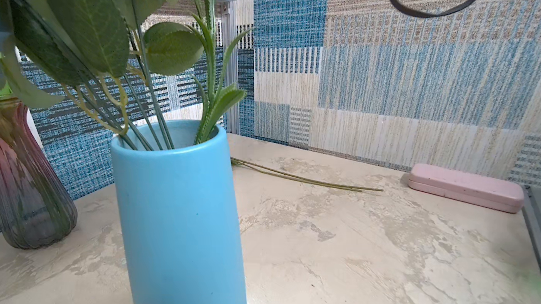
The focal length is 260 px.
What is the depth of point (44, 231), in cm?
40.8
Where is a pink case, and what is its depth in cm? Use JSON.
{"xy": [498, 194], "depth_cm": 44.6}
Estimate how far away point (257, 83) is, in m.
0.826
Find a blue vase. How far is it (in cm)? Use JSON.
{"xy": [174, 186], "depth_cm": 14.2}
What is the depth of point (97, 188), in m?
0.619
